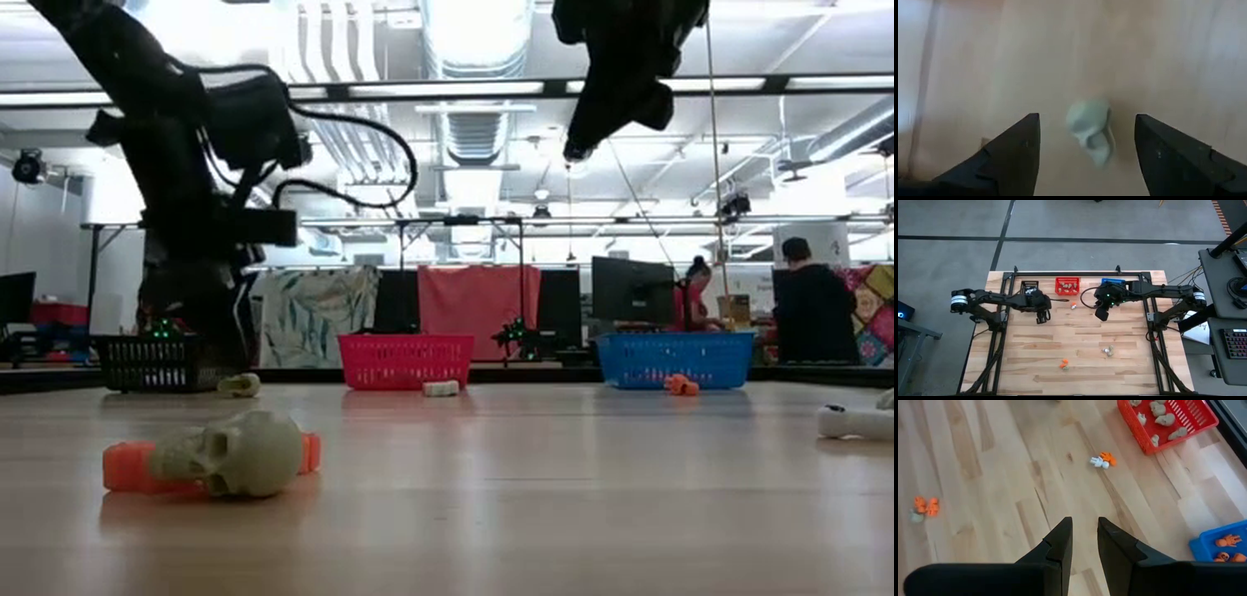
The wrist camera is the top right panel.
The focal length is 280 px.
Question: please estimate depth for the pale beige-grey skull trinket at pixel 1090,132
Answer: ~5.2 in

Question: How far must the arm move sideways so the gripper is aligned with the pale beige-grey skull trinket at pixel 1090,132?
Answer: 0.1 in right

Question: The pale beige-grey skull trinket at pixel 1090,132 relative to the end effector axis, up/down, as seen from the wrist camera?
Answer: 0.6 in down

